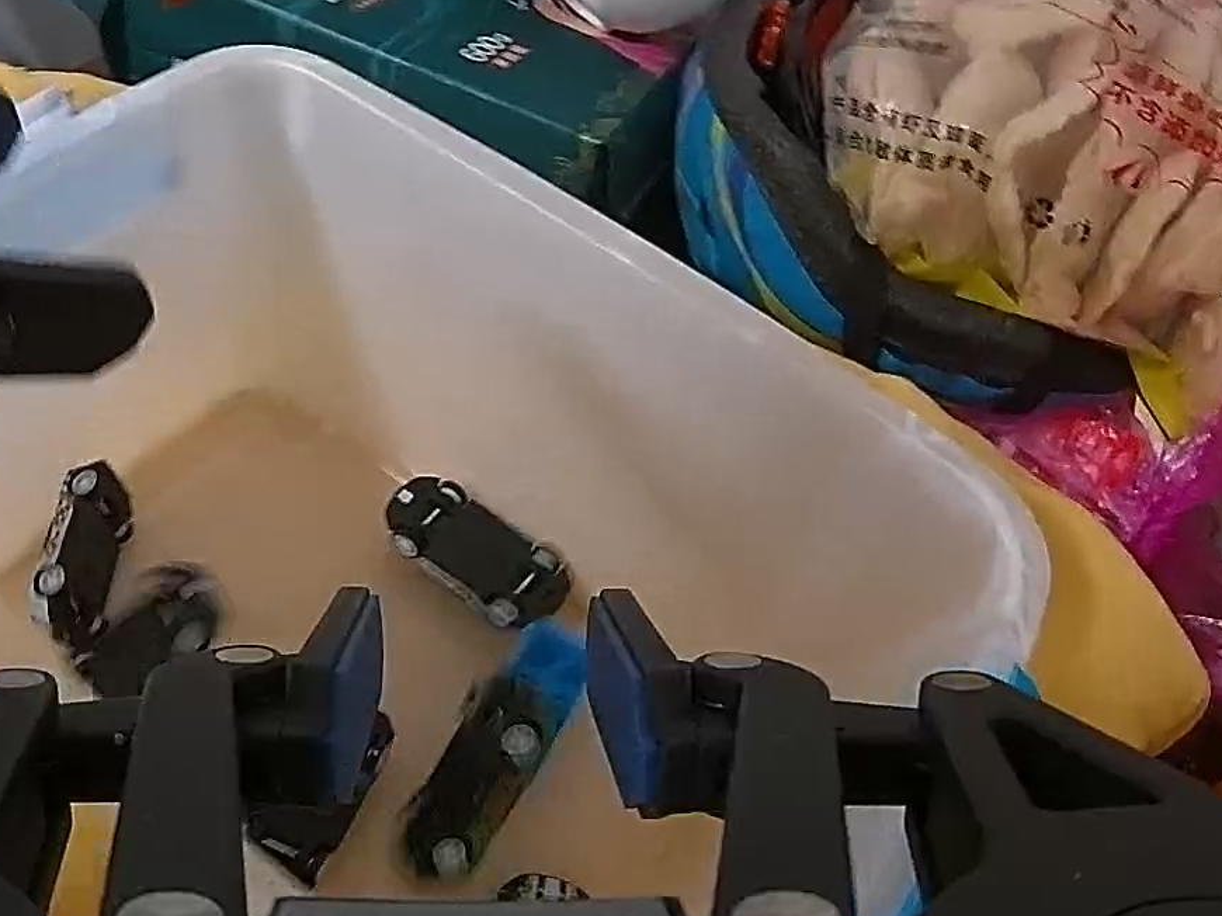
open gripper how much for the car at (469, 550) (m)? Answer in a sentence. The real width of the car at (469, 550) is roughly 0.028 metres.
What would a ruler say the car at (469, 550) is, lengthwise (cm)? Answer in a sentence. The longest visible dimension of the car at (469, 550) is 6.4 centimetres.
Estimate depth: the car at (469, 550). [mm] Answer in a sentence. The car at (469, 550) is at a depth of 330 millimetres.
